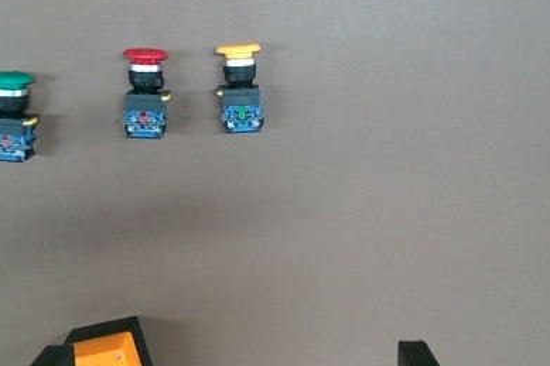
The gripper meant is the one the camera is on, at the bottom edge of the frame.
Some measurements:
- The red-capped button at (139, 55) sideways from the fingers: how far in m? Round it.
- 0.10 m left
- I'd like to know the vertical offset, gripper frame, from my fingers' line to the red-capped button at (139, 55). (Unit: m) Round it.
- 0.11 m up
- remaining fingertip advance to the red-capped button at (139, 55) in m? Round it.
- 0.32 m
